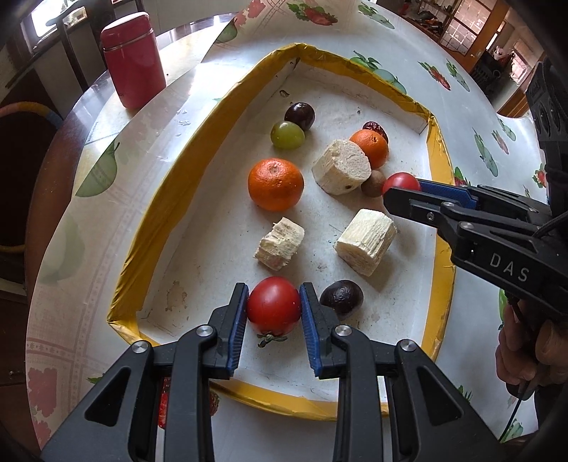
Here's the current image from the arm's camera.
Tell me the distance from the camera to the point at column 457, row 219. 7.7 cm.
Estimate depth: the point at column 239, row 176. 15.7 cm.
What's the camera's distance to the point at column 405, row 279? 14.4 cm.
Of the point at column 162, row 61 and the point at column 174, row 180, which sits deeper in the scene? The point at column 162, row 61.
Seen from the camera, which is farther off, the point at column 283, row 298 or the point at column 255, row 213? The point at column 255, row 213.
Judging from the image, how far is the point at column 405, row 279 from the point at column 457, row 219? 8.1 cm.
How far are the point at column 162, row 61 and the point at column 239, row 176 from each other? 34.7 cm.
